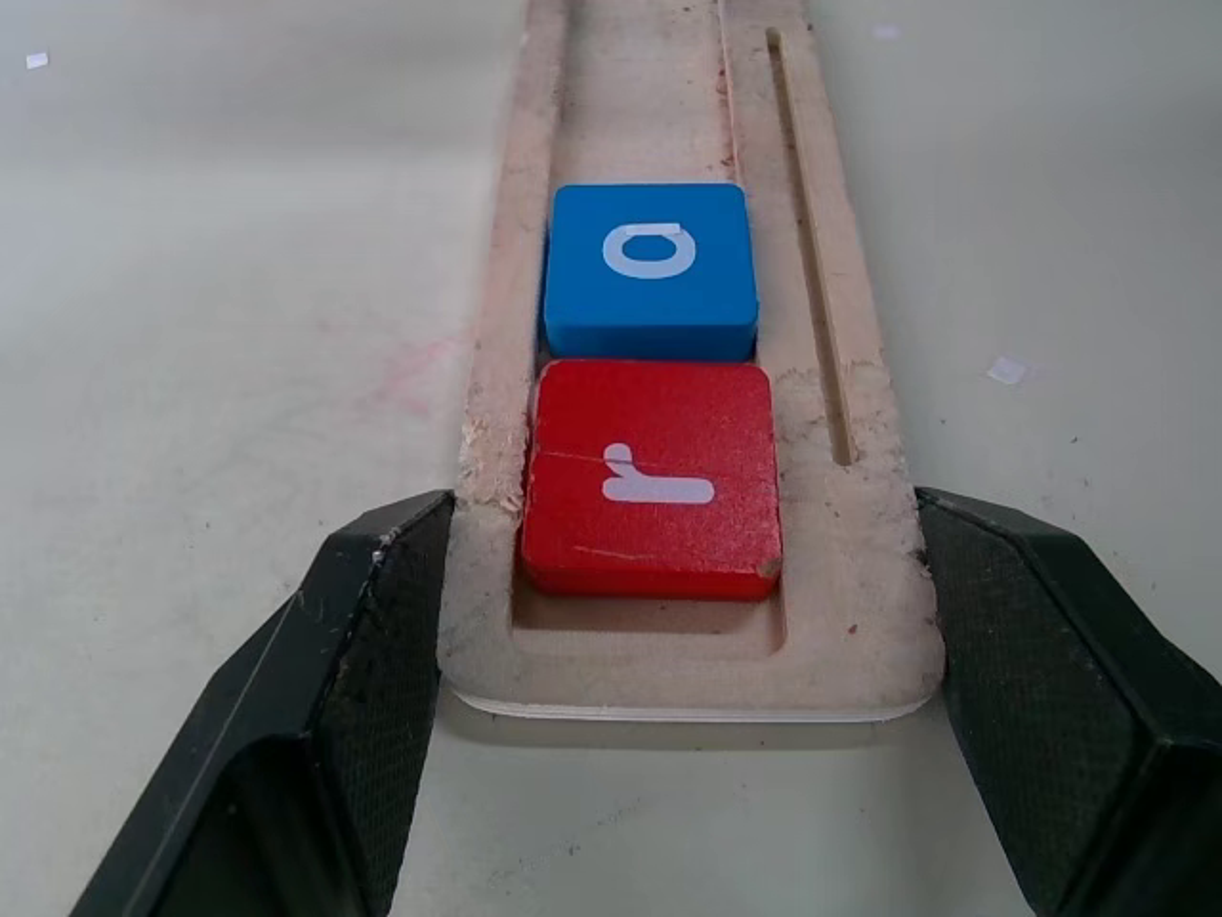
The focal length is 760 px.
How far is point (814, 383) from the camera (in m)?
0.109
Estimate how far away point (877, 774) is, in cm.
8.4
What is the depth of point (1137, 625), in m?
0.066
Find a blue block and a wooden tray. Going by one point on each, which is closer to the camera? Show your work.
Blue block: at (652, 276), depth ≈ 11.1 cm
Wooden tray: at (638, 90), depth ≈ 15.0 cm
Depths: 11.1 < 15.0
Closer: blue block
